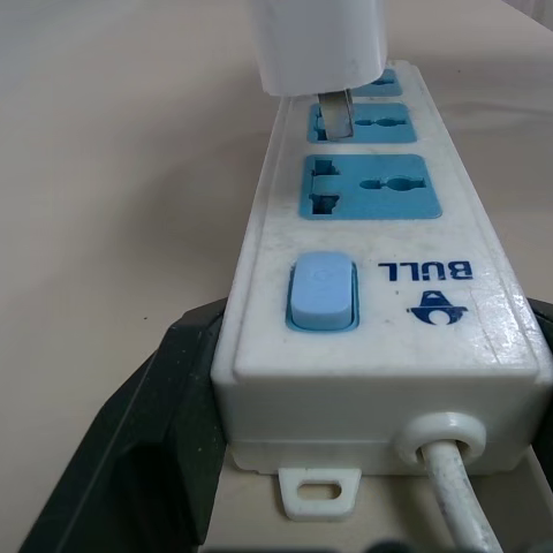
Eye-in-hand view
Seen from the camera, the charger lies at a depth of 2.9 inches.
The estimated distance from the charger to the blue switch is 1.6 inches.
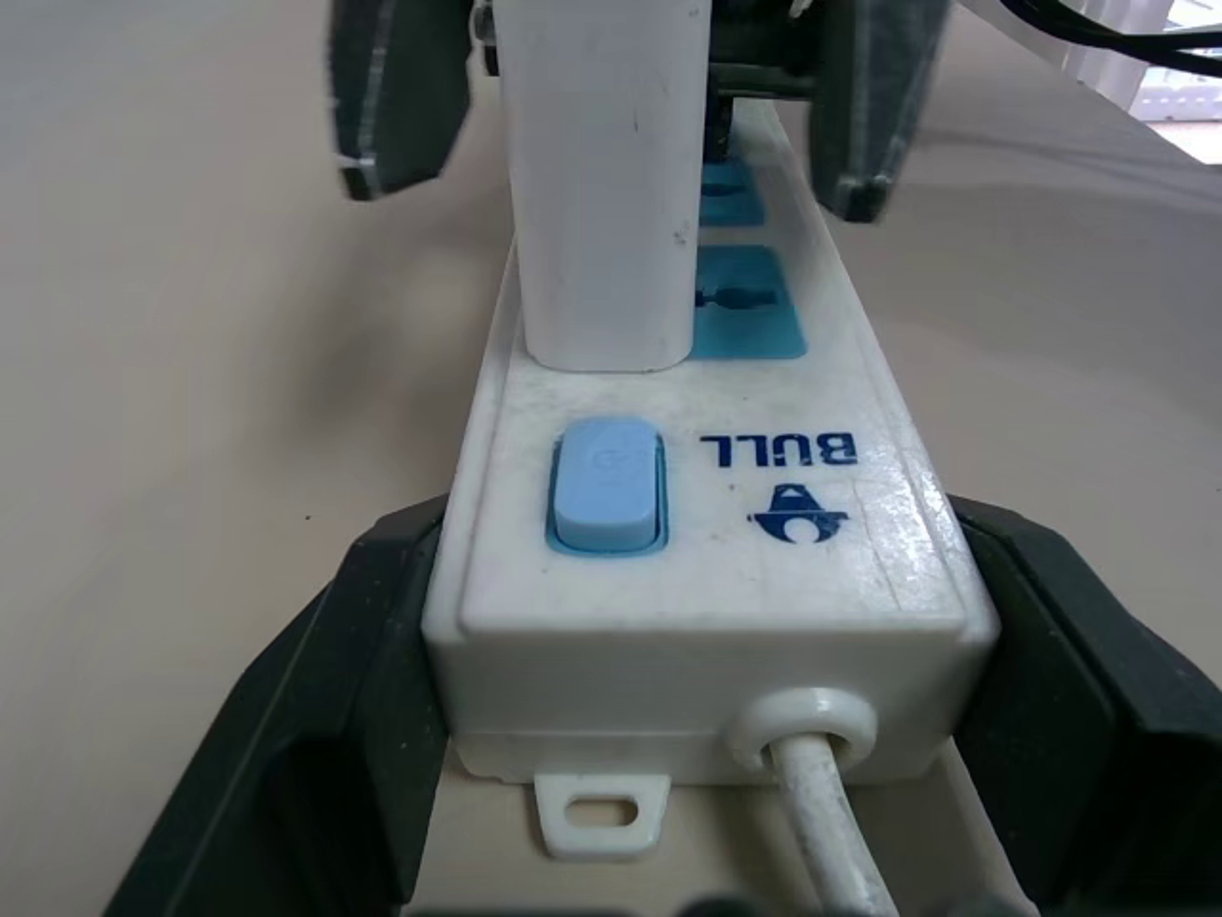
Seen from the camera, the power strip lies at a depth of 3.0 inches.
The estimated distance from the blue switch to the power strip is 0.7 inches.
